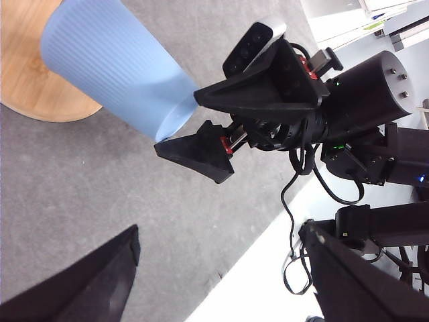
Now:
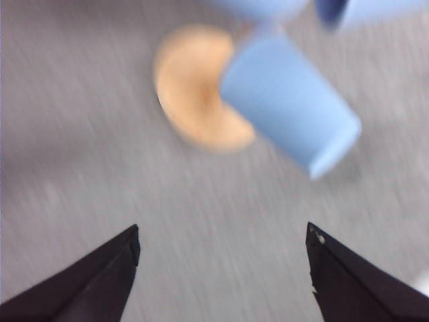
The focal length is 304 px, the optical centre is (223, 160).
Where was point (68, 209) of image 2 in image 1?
out of view
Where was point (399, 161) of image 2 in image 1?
hidden
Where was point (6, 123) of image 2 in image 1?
out of view
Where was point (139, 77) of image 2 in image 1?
out of view
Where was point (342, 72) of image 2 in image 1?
[198, 44]
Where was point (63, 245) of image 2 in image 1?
out of view
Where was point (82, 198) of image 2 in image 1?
out of view
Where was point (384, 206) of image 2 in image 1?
[245, 170]
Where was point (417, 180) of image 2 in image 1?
hidden
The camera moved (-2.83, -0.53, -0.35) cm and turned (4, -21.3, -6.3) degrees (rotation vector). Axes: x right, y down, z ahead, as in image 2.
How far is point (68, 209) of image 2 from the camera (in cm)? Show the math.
Same point in image 1: out of view, so can't triangulate
Estimated depth ≈ 31.1 cm
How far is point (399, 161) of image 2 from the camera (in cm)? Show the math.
Same point in image 1: hidden, so can't triangulate
Estimated depth ≈ 52.7 cm
